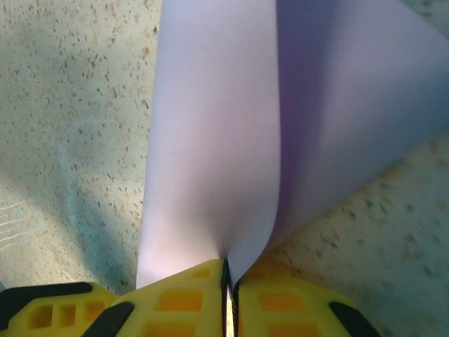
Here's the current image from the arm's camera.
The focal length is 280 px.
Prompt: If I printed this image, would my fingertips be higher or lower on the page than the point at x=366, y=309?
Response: higher

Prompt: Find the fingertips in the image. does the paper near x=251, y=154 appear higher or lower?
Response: higher

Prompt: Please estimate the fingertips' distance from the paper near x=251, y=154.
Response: 4.3 cm

